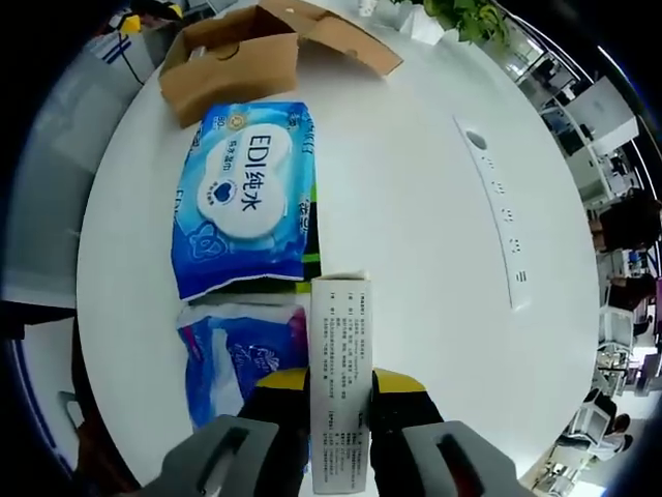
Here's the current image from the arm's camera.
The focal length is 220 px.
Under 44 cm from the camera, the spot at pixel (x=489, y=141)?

yes

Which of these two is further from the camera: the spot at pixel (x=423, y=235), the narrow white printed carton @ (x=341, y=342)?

spot at pixel (x=423, y=235)

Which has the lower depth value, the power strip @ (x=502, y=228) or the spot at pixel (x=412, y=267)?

spot at pixel (x=412, y=267)

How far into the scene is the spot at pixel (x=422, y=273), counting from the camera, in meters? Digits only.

0.191

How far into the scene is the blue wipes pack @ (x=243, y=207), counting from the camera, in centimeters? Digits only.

14.1

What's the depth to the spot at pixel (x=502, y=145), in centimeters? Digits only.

26.4

